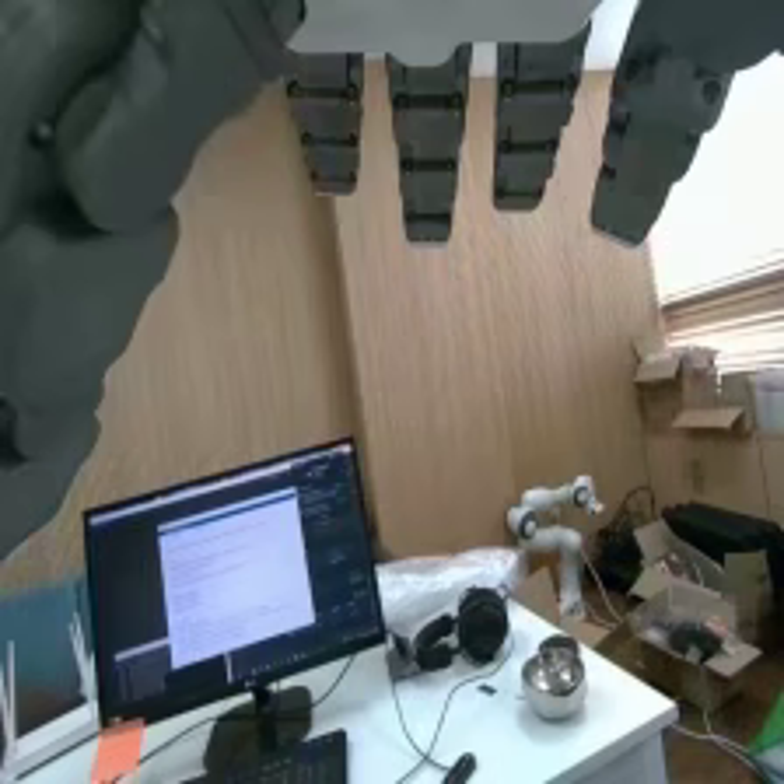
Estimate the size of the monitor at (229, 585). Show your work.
Physical span ≈ 52.4 cm
Opposite edges: (97, 622), (370, 546)
Apparent span = √((370 - 97)² + (622 - 546)²) = 283 px
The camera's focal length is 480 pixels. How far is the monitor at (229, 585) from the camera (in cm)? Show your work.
Distance = focal length · physical span / apparent span = 480 · 52.4 / 283 = 88.9 cm
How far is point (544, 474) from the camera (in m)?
2.995
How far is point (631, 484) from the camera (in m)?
3.221
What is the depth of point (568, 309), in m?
3.145
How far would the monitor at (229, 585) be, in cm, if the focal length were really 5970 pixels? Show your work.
Distance = focal length · physical span / apparent span = 5970 · 52.4 / 283 = 1105.4 cm
